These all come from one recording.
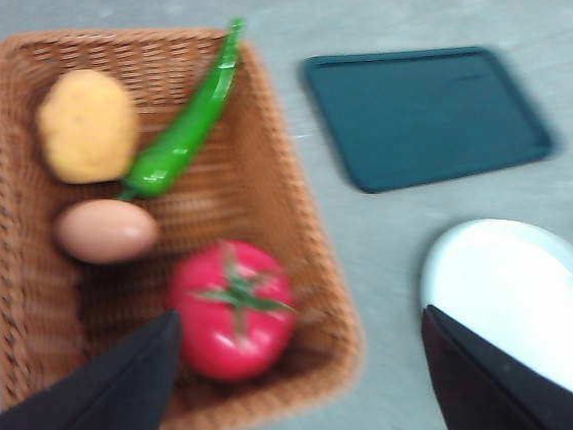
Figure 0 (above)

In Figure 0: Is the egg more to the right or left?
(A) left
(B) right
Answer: A
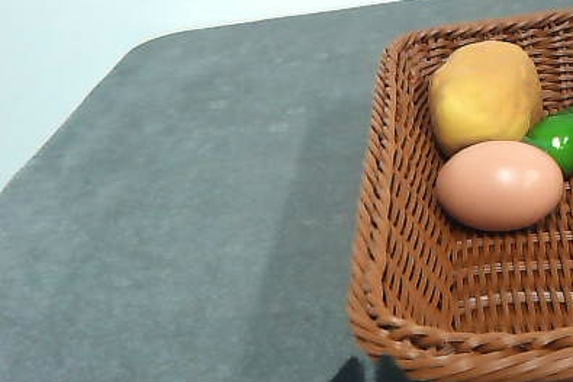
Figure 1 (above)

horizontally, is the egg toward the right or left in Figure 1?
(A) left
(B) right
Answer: B
